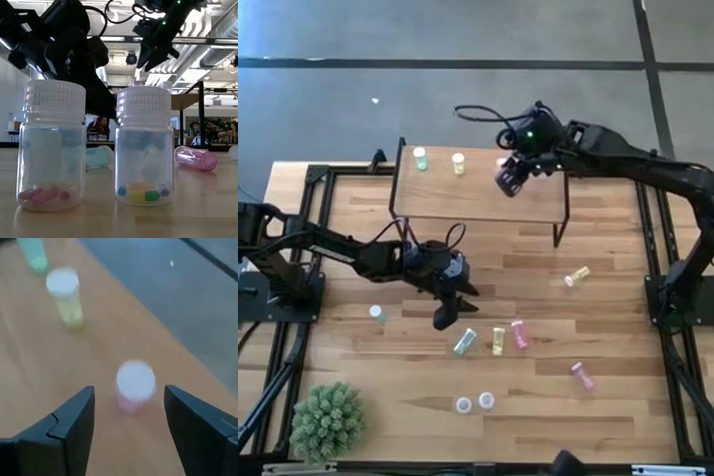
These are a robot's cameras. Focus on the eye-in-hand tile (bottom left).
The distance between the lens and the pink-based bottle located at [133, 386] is 142 mm.
